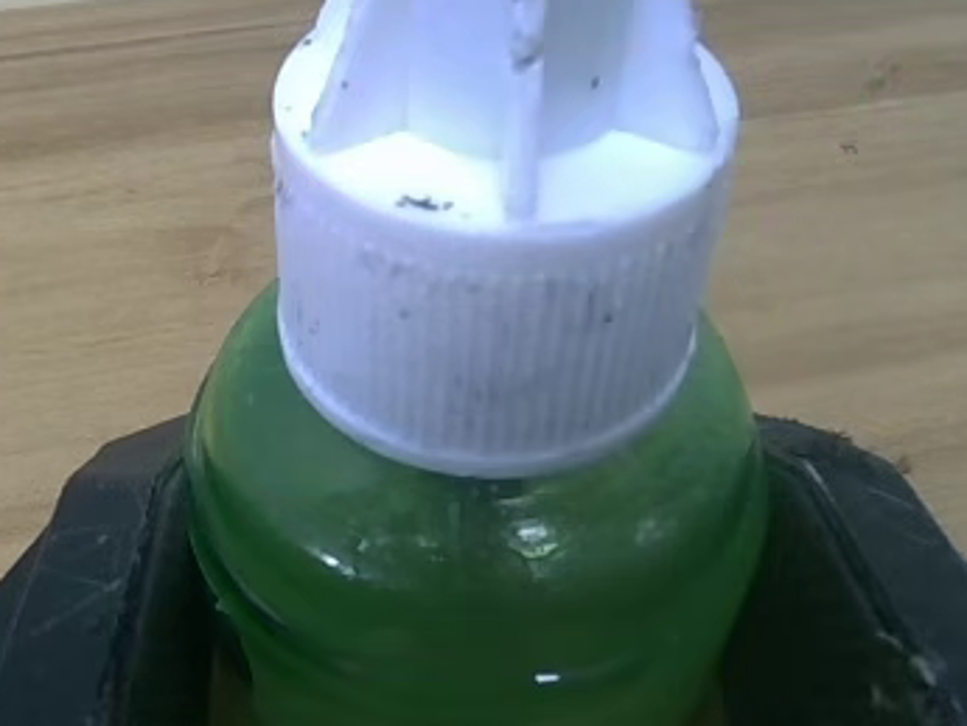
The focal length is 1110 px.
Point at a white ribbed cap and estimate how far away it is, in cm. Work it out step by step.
Position in the image: (505, 141)
Opposite edges: (278, 85), (730, 85)
Apparent span = 730 - 278 = 452 px
Physical span ≈ 2.5 cm
Depth = focal length * physical span / apparent span = 1110 * 2.5 / 452 = 6.1 cm
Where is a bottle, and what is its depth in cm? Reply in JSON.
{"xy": [472, 463], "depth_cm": 6.2}
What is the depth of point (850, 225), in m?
0.133
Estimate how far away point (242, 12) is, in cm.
17.1
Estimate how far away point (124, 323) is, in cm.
12.2
